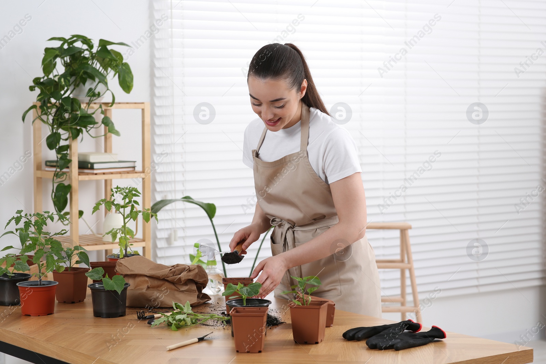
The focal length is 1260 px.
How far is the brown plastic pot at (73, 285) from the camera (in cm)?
399.3
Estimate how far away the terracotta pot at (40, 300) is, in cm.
383.3
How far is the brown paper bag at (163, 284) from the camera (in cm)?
392.3
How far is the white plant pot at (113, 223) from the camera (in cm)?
518.5
